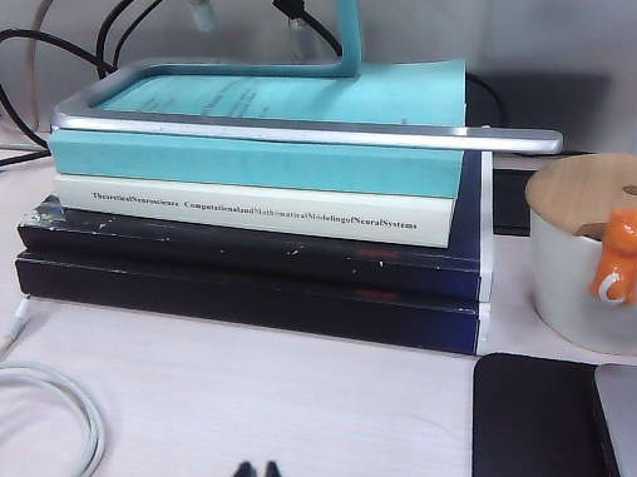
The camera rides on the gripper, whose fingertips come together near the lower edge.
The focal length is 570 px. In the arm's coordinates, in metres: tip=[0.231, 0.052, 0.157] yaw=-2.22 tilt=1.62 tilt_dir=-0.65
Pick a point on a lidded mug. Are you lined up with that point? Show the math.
Lidded mug: pixel (618, 253)
Where the gripper would land if it went straight down: below the picture
Gap right in the picture ≈ 0.140 m
Gap up in the picture ≈ 0.166 m
Picture right, in the arm's axes = (cos(yaw), sin(yaw)) = (cos(-2.22), sin(-2.22)) = (-0.605, -0.797)
Picture up, in the arm's axes = (-sin(yaw), cos(yaw)) = (0.797, -0.605)
Move = gap right × picture right + gap up × picture up = 0.140 × (-0.605, -0.797) + 0.166 × (0.797, -0.605) = (0.048, -0.212) m
Goal = tip + move = (0.231, 0.052) + (0.048, -0.212) = (0.279, -0.160) m
Distance to move = √(0.048² + (-0.212)²) = 0.217 m
Lined up (within 0.02 m)? 0.217 ≥ 0.02, so no
